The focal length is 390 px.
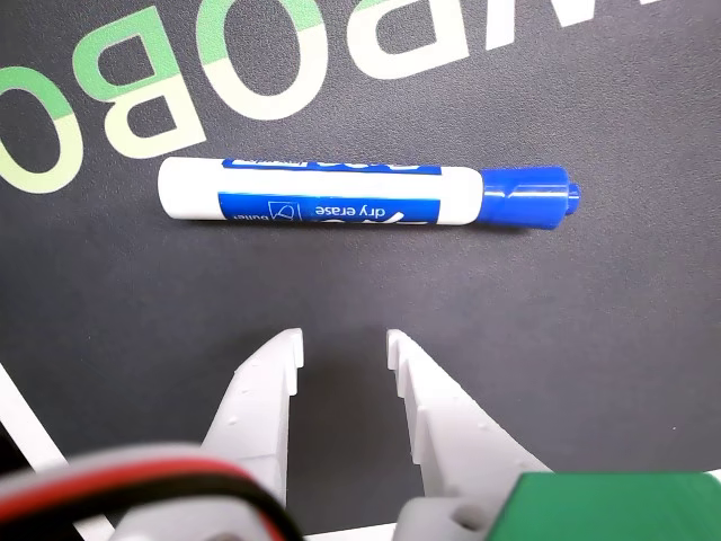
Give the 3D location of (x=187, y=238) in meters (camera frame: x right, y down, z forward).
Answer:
(-0.058, -0.013, 0.132)

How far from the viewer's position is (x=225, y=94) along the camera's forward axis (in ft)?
0.382

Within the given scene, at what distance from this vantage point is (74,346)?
0.149 metres

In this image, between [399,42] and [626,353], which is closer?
[399,42]

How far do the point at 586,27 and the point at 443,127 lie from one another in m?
0.045

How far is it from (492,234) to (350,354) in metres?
0.065

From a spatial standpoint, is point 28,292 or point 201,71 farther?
point 28,292

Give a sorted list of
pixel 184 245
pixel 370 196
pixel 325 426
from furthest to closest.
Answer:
pixel 325 426, pixel 184 245, pixel 370 196

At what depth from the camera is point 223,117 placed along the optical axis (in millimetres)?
119

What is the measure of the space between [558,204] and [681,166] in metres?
0.047

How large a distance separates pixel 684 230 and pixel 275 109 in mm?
134

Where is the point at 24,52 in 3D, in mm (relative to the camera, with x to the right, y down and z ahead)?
(-101, -67, 114)

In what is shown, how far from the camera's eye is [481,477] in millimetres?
73

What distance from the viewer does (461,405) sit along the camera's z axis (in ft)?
0.309

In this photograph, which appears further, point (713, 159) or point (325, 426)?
point (325, 426)

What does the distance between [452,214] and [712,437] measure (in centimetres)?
14.6

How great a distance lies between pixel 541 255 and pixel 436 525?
0.095 metres

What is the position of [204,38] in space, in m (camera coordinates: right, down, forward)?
(-0.044, -0.068, 0.112)

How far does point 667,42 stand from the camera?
107mm

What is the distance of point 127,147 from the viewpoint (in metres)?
0.123

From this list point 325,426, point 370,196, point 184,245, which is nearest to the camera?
point 370,196

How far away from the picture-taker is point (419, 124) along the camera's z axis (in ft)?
0.384

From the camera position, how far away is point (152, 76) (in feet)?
0.379
